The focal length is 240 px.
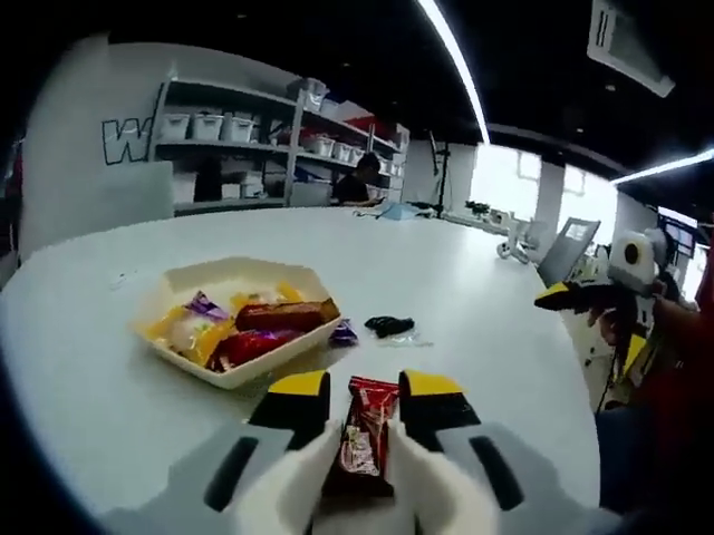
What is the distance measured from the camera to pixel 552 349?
0.213m

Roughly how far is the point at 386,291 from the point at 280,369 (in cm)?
20.6

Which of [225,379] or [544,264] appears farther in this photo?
[544,264]

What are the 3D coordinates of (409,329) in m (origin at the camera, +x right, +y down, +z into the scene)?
(0.053, 0.066, 0.246)

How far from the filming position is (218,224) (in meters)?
0.646

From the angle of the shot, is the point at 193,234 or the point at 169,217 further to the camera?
the point at 169,217

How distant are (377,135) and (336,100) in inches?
46.79

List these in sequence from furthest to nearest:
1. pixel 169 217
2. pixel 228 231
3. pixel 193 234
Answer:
pixel 169 217 → pixel 228 231 → pixel 193 234

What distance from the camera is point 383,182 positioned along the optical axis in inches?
168.12

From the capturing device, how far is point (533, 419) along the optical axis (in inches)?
4.77

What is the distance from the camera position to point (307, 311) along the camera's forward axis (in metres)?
0.180

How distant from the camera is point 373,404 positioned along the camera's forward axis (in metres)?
0.131

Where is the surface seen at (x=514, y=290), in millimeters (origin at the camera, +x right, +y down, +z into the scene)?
(317, 45, 410)

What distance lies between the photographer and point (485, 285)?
41.1cm

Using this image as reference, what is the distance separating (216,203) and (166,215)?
4.103 ft

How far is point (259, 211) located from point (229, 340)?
97.3 centimetres

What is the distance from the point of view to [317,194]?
8.314 feet
